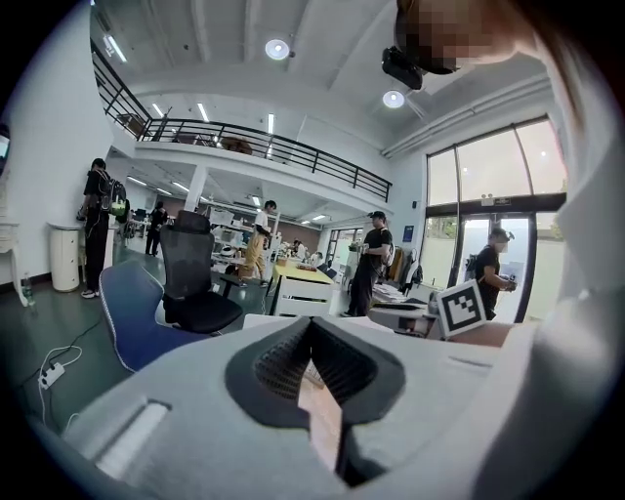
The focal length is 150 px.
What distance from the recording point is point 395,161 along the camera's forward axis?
4.275 m

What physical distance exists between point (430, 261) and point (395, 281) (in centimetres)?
105.4

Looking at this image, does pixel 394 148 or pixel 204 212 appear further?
pixel 394 148

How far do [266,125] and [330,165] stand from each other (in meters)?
3.319

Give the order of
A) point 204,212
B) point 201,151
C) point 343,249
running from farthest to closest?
point 343,249
point 204,212
point 201,151

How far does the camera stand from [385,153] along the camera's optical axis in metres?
4.216

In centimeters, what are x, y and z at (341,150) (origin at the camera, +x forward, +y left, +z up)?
(400.7, -90.1, 293.1)

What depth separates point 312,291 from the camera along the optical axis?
37.02 inches

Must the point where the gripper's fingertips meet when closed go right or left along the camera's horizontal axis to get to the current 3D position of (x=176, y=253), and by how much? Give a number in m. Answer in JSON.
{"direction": "left", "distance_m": 1.063}

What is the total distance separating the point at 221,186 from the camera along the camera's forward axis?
4.475 metres

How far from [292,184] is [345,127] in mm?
2810

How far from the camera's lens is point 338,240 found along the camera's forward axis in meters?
6.601

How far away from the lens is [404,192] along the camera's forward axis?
380.1 cm

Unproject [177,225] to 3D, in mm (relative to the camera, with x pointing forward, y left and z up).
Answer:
(912, 1054, 168)

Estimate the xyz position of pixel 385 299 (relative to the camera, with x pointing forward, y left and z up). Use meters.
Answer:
(2.558, -1.402, -1.013)

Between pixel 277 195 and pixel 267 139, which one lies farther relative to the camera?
pixel 277 195

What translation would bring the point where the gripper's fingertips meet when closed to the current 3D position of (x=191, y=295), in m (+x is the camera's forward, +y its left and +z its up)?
(0.922, 1.043, -0.371)

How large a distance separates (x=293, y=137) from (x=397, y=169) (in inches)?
152.21

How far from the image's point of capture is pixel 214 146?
2933 mm

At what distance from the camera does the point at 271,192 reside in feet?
15.198

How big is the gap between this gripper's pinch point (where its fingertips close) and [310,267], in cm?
194.3

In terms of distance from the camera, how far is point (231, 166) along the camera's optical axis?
284.6cm

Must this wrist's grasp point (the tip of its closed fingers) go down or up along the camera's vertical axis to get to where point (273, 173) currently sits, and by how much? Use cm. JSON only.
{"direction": "up", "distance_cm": 174.2}

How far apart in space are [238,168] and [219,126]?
1770mm

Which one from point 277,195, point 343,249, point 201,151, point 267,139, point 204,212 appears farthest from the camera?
point 343,249

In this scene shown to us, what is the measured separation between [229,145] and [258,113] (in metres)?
2.231
